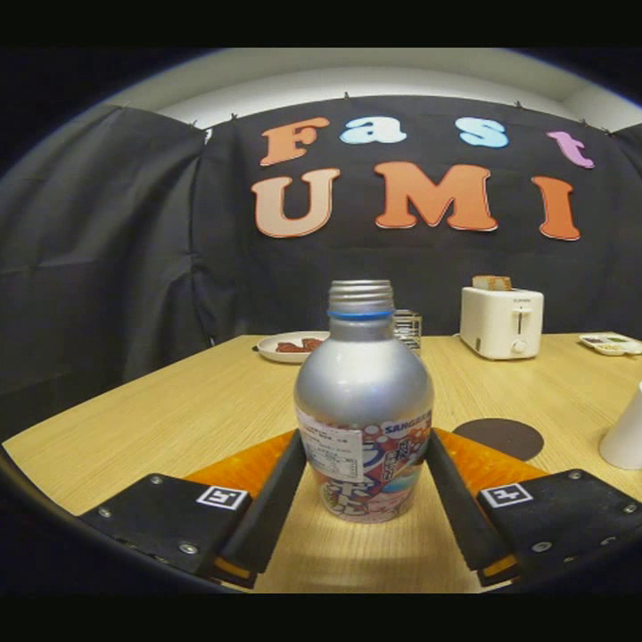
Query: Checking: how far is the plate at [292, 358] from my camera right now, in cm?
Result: 54.9
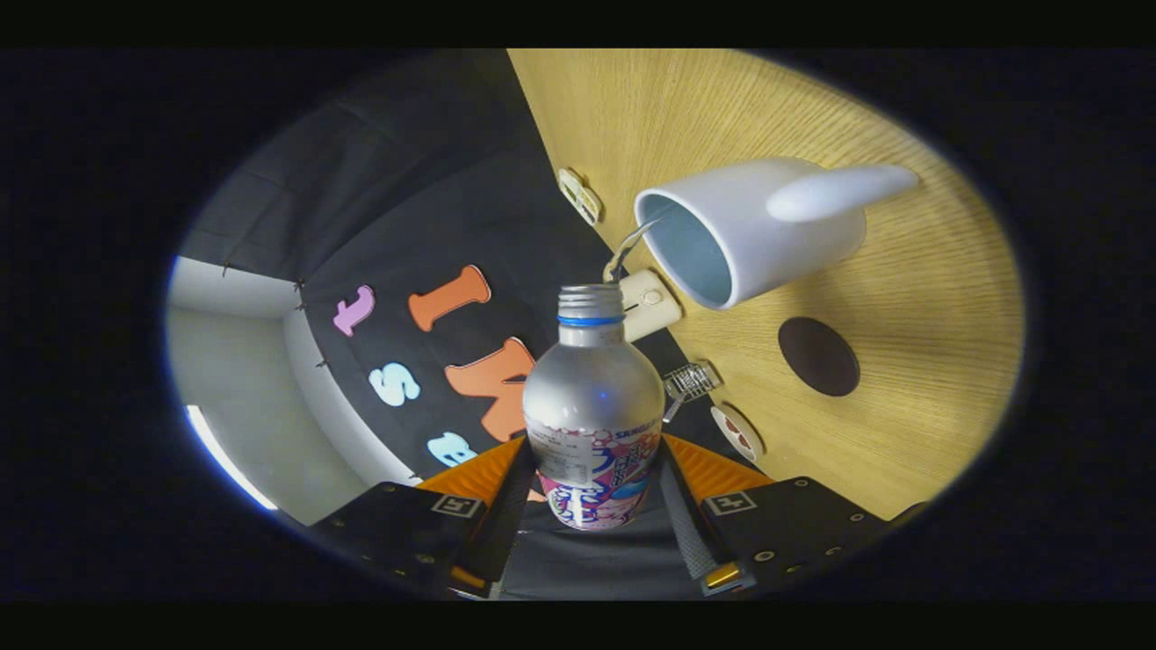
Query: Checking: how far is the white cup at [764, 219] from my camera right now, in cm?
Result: 8.1
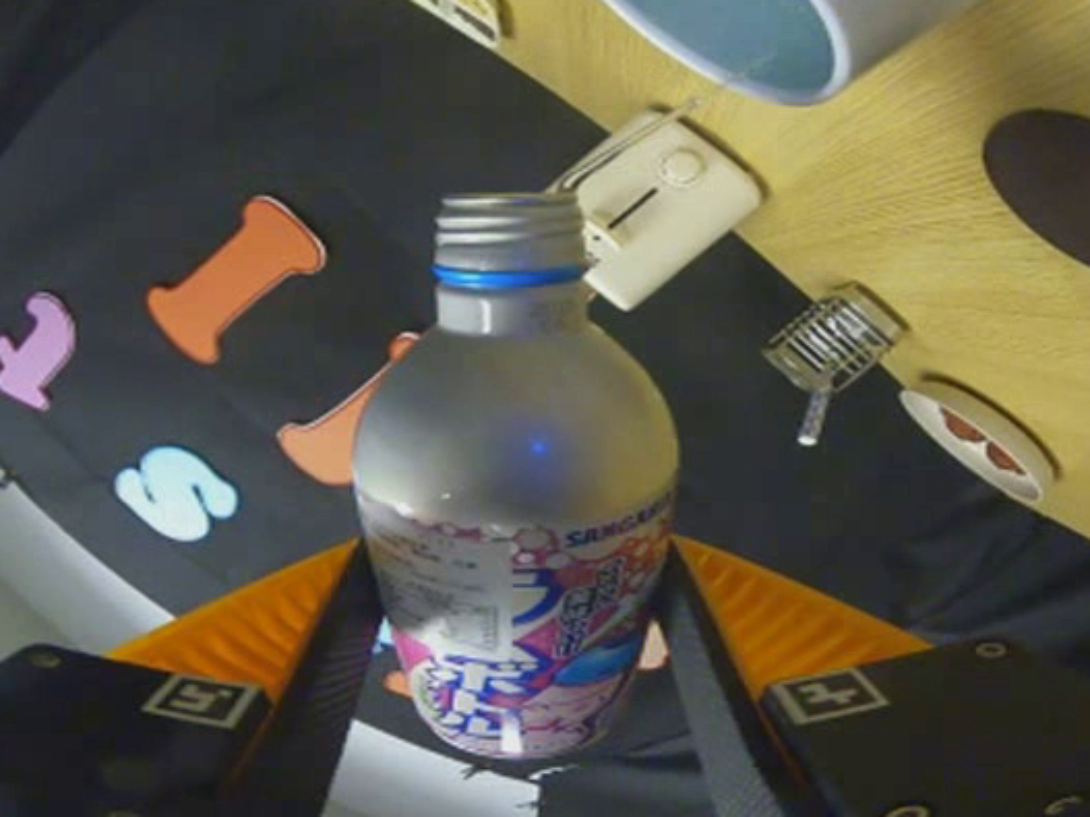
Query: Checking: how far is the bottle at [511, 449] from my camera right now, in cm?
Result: 10.4
